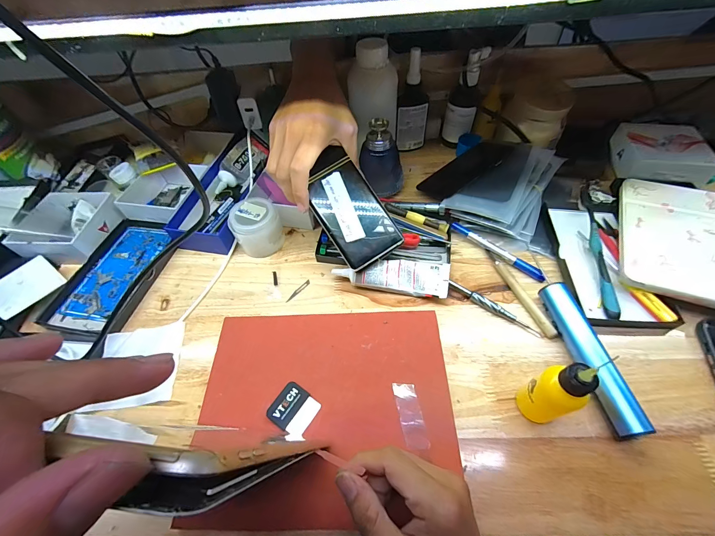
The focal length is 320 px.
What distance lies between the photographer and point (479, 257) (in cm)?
41.7

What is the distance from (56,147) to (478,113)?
2.429 ft

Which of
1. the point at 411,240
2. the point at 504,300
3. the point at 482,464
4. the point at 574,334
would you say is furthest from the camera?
the point at 411,240

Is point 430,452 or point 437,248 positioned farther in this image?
point 437,248

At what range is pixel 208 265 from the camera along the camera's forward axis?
435 millimetres

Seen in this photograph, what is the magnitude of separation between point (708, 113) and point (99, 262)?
1.04 meters

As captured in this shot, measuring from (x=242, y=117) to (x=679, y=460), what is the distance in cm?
64.3

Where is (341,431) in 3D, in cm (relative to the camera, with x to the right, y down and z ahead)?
(-1.5, 15.1, 29.4)

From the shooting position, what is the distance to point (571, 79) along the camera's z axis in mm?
524

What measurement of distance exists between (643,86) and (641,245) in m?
0.31

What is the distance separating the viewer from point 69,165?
0.59 meters

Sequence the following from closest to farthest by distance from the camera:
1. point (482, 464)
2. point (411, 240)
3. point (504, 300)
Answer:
point (482, 464)
point (504, 300)
point (411, 240)

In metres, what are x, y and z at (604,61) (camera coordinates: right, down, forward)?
(0.392, -0.328, 0.504)

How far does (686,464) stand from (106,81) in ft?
2.66

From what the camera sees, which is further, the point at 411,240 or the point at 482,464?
the point at 411,240

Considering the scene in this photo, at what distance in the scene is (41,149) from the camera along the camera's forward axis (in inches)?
21.59

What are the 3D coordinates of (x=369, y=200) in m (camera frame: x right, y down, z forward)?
(0.015, -0.081, 0.379)

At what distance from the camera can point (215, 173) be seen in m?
0.51

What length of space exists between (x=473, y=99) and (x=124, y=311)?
1.943ft

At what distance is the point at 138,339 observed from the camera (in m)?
0.37

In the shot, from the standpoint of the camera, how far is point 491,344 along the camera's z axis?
34.7 cm

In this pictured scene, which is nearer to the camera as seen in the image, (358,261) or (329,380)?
(329,380)

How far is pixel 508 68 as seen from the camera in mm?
505
